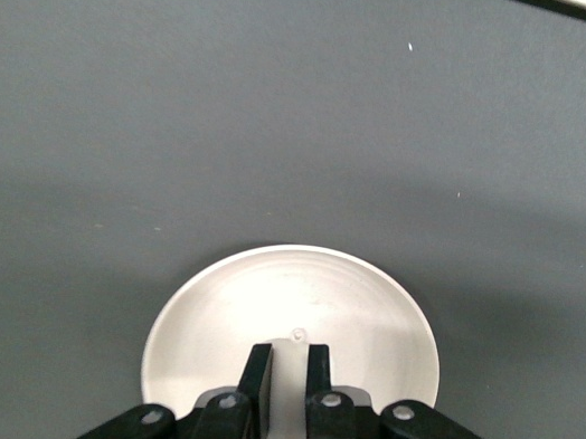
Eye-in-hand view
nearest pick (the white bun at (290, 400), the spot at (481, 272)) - The white bun at (290, 400)
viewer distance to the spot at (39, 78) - 27.6 centimeters
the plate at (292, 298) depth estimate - 30.0 centimeters
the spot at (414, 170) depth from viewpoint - 28.4 centimeters
